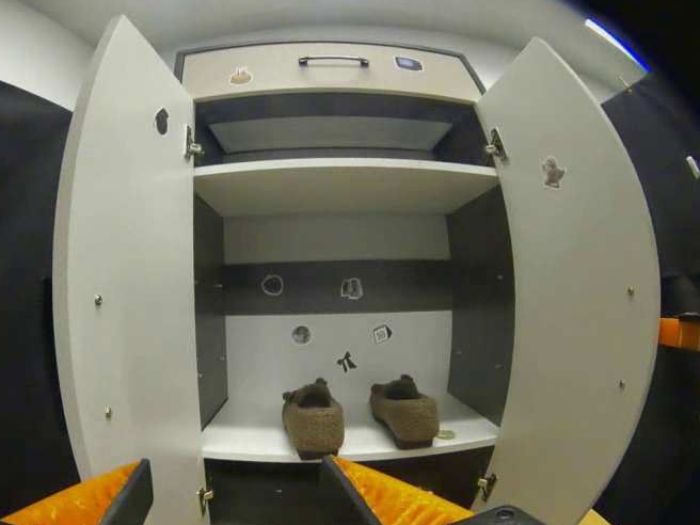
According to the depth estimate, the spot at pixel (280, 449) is 43.6 centimetres from the camera.
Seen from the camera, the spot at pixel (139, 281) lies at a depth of 27.5 centimetres.
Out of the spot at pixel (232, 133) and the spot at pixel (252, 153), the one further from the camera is the spot at pixel (252, 153).
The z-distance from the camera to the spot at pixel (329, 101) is 54.9 centimetres.
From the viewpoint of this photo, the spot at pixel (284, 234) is 71.2 centimetres away.
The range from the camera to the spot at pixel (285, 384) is 66.6 centimetres.
